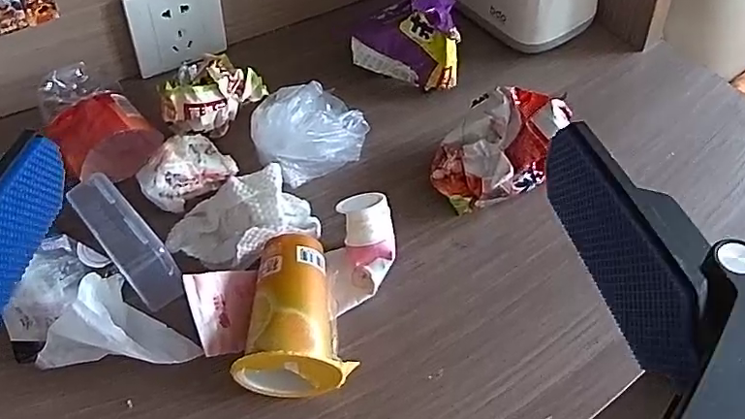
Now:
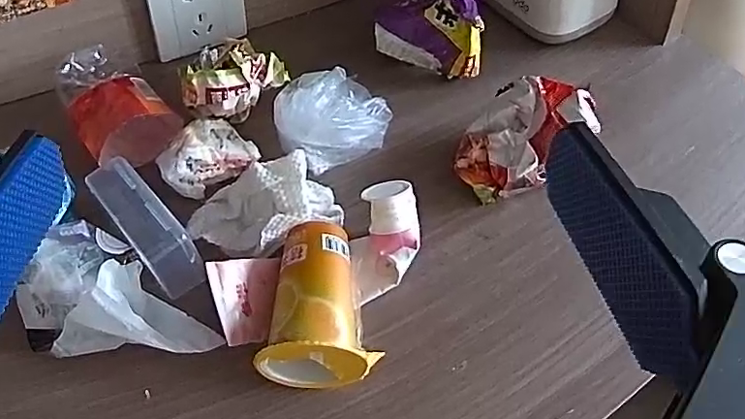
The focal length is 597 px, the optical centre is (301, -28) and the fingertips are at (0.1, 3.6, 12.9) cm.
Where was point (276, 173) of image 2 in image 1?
[252, 186]
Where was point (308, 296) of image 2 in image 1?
[283, 307]
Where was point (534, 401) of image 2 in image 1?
[511, 408]
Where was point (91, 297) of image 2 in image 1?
[72, 309]
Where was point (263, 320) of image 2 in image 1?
[240, 331]
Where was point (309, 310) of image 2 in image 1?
[283, 321]
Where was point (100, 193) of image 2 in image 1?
[80, 208]
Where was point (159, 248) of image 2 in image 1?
[138, 261]
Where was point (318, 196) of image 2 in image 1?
[294, 209]
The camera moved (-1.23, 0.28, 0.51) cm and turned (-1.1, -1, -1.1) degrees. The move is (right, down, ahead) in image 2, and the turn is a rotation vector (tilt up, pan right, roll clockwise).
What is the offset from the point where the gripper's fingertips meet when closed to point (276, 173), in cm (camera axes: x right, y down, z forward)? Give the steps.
Same point in image 1: (252, 186)
Lens distortion: too large to triangulate
Depth by eye ≈ 34.9 cm
Right of the camera ≈ -1.5 cm
Down from the camera ≈ 12.2 cm
From the fingertips = (right, down, depth) − fingertips = (-1.5, 12.2, 34.9) − (0.1, 3.6, 12.9) = (-1.6, 8.6, 22.0) cm
Would the fingertips close on that exact spot? no
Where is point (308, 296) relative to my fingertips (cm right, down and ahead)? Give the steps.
Same point in image 1: (283, 307)
Lens distortion: too large to triangulate
Depth by eye ≈ 27.1 cm
Right of the camera ≈ 0.3 cm
Down from the camera ≈ 16.4 cm
From the fingertips = (right, down, depth) − fingertips = (0.3, 16.4, 27.1) − (0.1, 3.6, 12.9) = (0.2, 12.8, 14.2) cm
Would the fingertips close on that exact spot? no
